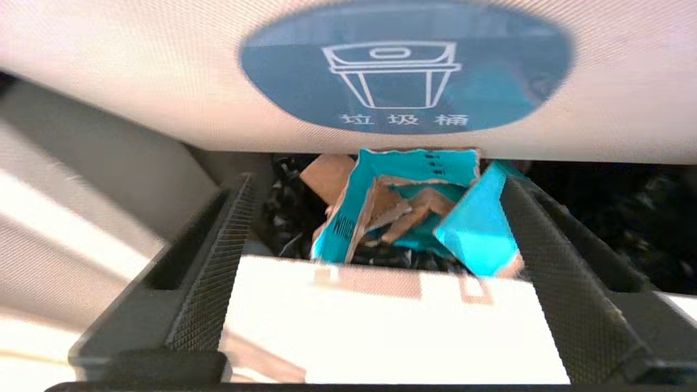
[request] depth from camera for point column 459, row 206
1) 4.2in
2) 8.3in
[reply] 2
[request] What depth would a depth sensor at the camera report for point column 509, row 290?
1) 2.1in
2) 4.0in
3) 1.1in
4) 7.5in
[reply] 4
[request] Report the depth value at point column 456, row 213.
1) 16.8in
2) 8.3in
[reply] 2
[request] Give me the direct distance from point column 509, row 290 to point column 459, row 206.
1) 1.1in
2) 7.5in
3) 2.1in
4) 4.0in
[reply] 3
[request] How far is point column 119, row 270 from me, looking through this camera?
1) 6.1in
2) 8.9in
3) 4.2in
[reply] 2
[request] Depth reading at point column 497, row 265?
1) 32.8in
2) 4.1in
3) 16.4in
4) 8.2in
[reply] 4
